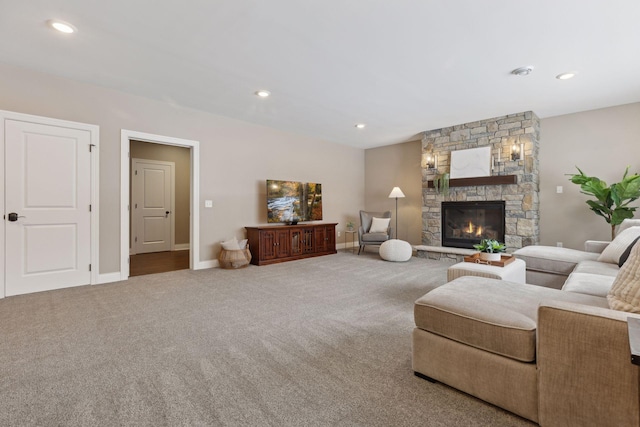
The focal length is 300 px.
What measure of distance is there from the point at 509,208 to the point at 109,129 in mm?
6235

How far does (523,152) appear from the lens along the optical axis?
4926 mm

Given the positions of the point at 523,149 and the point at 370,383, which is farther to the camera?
the point at 523,149

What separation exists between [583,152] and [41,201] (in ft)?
25.1

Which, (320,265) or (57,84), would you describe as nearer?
(57,84)

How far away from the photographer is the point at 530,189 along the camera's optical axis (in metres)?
4.90

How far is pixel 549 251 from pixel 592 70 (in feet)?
6.97

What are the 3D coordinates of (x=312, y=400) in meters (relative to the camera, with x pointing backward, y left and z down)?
(-1.53, 0.04, 0.96)

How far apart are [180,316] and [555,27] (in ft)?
13.7

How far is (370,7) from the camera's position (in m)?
2.32

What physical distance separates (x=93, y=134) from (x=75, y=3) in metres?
1.93

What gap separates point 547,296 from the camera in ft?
5.85

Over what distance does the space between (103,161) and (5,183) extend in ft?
3.13

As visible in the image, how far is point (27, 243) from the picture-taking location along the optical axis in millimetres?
3416

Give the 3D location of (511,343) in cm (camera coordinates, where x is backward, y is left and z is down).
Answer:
(-138, -88, 60)

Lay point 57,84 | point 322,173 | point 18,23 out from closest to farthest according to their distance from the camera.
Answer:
point 18,23 < point 57,84 < point 322,173

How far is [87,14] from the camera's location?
2.41 metres

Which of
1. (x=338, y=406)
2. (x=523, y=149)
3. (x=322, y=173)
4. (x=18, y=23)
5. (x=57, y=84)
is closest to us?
(x=338, y=406)

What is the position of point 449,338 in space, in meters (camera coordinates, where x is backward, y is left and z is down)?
(-1.61, -0.70, 0.67)

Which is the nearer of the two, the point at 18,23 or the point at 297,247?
the point at 18,23

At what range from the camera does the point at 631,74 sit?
351 centimetres

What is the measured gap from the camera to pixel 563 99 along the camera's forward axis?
430 cm

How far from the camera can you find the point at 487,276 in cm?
279
